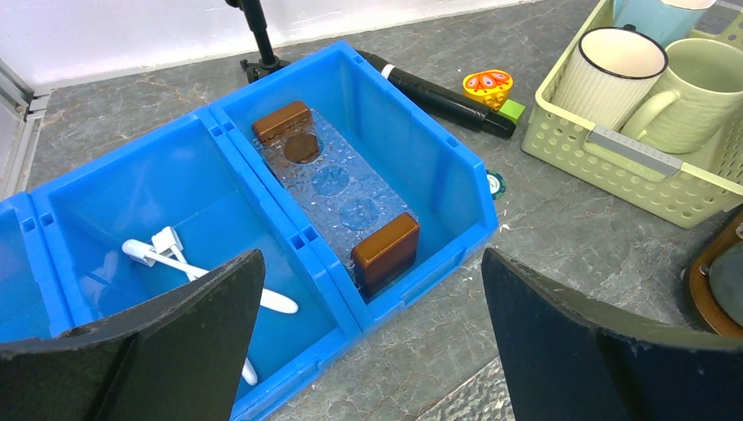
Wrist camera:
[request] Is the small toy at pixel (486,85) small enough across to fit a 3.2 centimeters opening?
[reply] no
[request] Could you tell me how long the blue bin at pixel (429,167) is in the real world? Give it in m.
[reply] 0.246 meters
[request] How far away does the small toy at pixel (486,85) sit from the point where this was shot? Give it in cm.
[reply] 46.4 centimeters
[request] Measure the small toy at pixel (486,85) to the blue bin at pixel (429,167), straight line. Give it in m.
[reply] 0.179 meters
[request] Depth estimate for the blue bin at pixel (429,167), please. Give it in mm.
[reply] 356 millimeters
